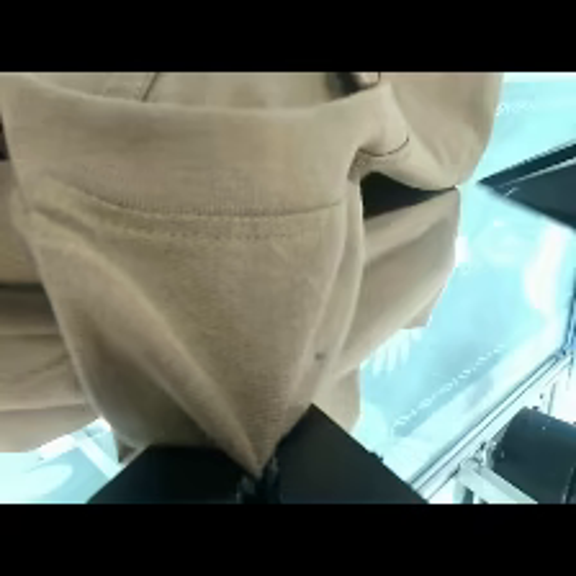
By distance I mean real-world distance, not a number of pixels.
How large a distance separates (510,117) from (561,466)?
320 millimetres

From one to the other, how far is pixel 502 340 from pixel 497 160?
7.72 inches

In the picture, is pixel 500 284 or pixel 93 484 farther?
pixel 500 284

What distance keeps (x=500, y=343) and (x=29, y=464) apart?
47.1cm

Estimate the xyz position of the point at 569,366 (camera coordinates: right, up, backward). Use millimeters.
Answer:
(379, -86, -777)

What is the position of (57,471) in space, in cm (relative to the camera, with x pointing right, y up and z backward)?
(-8.5, -7.0, -25.0)

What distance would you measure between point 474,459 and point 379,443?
191 mm

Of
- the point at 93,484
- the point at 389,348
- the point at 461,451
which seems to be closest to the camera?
the point at 93,484

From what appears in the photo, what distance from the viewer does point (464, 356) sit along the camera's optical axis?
53.1 centimetres

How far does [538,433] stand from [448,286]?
230 millimetres

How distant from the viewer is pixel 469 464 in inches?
23.08

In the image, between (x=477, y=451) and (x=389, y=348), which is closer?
(x=389, y=348)

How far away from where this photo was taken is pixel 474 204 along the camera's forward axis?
0.47m

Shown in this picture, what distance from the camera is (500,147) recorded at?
471mm

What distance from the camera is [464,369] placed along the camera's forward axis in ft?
1.77

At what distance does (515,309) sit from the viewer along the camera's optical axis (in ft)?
1.96

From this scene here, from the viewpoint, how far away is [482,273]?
51.5 cm

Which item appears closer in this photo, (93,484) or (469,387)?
(93,484)

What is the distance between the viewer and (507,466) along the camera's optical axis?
60.8 centimetres

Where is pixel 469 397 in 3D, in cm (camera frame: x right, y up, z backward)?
(18.4, -9.1, -56.5)

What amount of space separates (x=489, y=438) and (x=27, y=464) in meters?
0.50

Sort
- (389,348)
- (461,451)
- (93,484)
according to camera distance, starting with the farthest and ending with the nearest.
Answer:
(461,451)
(389,348)
(93,484)

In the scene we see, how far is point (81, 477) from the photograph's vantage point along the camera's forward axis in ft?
0.85
